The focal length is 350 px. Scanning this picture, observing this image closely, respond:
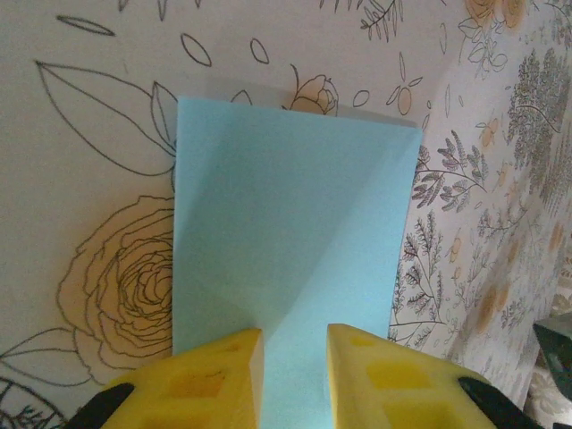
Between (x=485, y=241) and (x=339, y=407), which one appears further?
(x=485, y=241)

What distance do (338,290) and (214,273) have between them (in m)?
0.050

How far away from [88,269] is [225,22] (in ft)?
0.179

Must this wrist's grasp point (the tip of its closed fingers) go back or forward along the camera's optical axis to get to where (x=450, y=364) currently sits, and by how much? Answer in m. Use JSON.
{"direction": "back", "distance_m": 0.026}

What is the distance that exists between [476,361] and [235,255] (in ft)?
0.889

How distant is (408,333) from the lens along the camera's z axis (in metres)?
0.167

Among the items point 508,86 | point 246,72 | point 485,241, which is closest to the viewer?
point 246,72

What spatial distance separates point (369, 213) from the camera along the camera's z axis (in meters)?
0.120

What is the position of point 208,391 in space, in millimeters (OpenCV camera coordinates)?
(-15, 32, 64)

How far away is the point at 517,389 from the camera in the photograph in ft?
1.488

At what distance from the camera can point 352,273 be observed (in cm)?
12.0

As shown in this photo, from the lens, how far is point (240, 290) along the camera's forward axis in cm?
8.7

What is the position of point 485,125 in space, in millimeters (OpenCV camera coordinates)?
(103, -47, 180)

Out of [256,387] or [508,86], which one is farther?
[508,86]

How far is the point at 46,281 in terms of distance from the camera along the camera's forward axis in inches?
2.28

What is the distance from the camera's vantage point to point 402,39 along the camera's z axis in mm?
113

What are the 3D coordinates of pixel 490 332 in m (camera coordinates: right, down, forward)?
(0.164, 0.095, 0.281)

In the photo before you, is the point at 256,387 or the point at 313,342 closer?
the point at 256,387

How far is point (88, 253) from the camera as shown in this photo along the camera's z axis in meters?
0.062

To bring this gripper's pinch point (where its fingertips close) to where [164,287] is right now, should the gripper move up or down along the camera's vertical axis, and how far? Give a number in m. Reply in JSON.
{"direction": "up", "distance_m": 0.019}

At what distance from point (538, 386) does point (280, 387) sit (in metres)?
0.668

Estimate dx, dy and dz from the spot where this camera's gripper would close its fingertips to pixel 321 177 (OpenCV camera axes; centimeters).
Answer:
(0.7, -4.5, 0.5)

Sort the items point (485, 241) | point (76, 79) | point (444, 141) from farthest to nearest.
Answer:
point (485, 241), point (444, 141), point (76, 79)

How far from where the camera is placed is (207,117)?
7.2cm

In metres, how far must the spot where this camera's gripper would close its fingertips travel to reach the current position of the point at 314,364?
0.027

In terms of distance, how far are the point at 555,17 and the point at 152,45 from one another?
0.274 m

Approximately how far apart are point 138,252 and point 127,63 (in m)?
0.035
